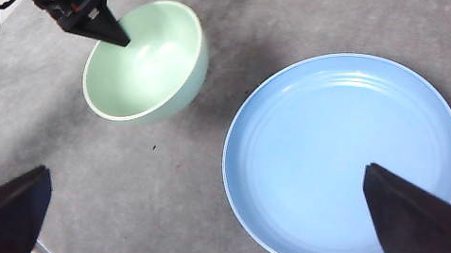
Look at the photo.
The green bowl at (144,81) lies to the gripper's left.
The lateral correction needed for the blue plate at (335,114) is to the right.
Depth-wise, along the approach, the green bowl lies in front of the fingers by 32.2 cm.
Depth-wise, along the approach, the blue plate lies in front of the fingers by 25.7 cm.
